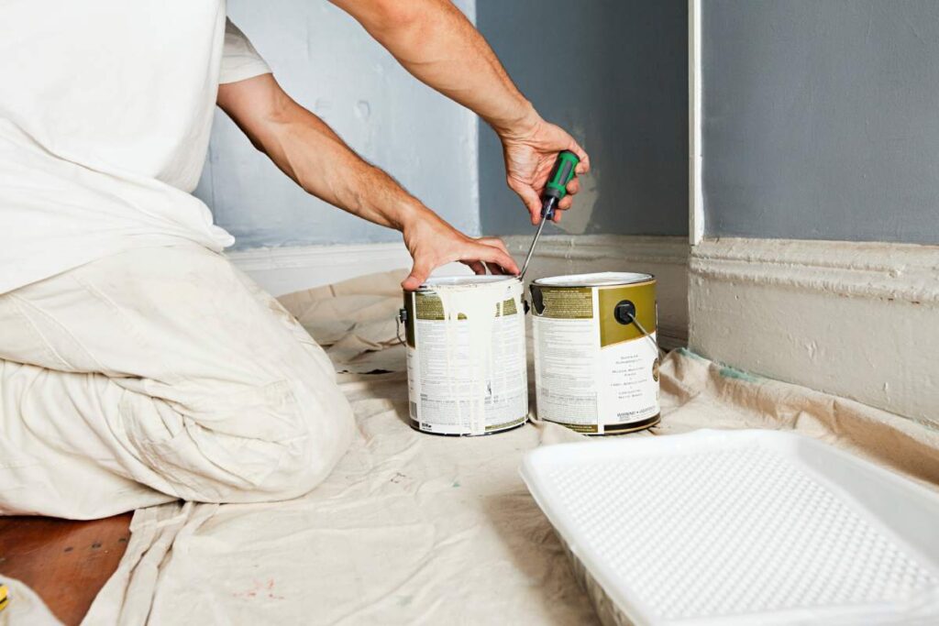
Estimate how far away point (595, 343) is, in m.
1.023
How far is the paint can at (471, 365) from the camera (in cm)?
104.5
